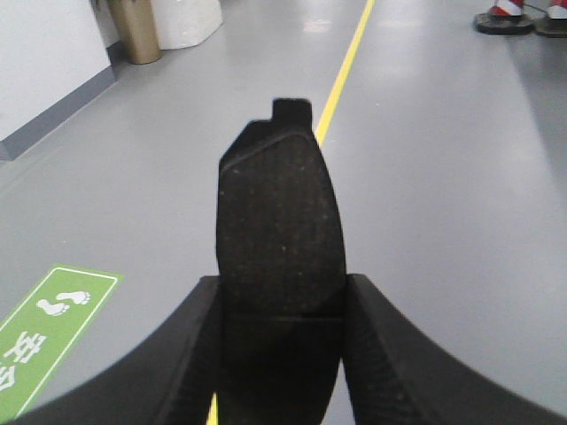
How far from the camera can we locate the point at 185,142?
2.227m

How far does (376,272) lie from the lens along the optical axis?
1.460 metres

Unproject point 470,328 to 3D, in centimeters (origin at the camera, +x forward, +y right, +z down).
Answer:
(126.2, 53.7, 37.5)

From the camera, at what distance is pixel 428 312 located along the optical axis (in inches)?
51.97

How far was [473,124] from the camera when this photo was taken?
2169mm

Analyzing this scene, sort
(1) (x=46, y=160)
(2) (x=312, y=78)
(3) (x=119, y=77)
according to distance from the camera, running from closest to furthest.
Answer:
(1) (x=46, y=160)
(2) (x=312, y=78)
(3) (x=119, y=77)

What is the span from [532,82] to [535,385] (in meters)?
1.940

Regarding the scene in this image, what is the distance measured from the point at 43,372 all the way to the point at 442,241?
1.318m

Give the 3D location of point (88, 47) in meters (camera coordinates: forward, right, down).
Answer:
(2.653, -1.176, -0.913)

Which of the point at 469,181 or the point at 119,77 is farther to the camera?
the point at 119,77

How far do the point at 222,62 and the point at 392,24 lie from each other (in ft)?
4.730

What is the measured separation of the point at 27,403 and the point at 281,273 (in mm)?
1344

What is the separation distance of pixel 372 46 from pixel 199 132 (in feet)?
5.117

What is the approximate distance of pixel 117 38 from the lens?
3.204 metres

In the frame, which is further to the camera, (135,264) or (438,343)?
(135,264)

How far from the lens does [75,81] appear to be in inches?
101.93

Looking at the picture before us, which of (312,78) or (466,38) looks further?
(466,38)

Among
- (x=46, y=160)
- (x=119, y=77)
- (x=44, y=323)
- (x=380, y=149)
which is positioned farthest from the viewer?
(x=119, y=77)

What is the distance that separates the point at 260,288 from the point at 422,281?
4.566 feet

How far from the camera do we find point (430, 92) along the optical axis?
8.168 ft

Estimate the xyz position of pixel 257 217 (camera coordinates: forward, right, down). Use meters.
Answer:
(0.123, -0.007, 0.005)

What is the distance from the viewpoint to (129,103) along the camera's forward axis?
8.856ft

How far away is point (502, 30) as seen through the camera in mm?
3140
